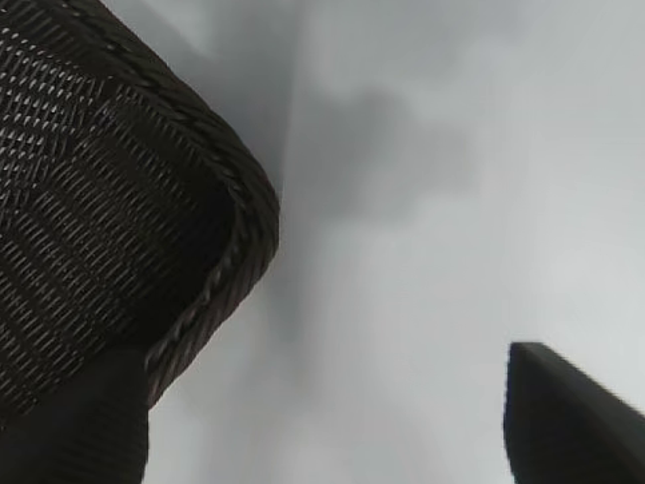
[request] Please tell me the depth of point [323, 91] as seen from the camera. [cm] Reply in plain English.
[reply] Seen from the camera, point [323, 91] lies at a depth of 34.2 centimetres.
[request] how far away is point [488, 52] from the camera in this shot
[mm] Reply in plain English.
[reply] The depth of point [488, 52] is 318 millimetres.
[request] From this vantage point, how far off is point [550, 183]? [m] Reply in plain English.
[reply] From where the picture was taken, point [550, 183] is about 0.305 metres away.
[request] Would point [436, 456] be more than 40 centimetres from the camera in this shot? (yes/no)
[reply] No.
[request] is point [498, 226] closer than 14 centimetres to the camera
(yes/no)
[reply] No.
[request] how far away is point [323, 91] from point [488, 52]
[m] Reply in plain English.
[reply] Going straight from point [488, 52] to point [323, 91] covers 0.081 metres.
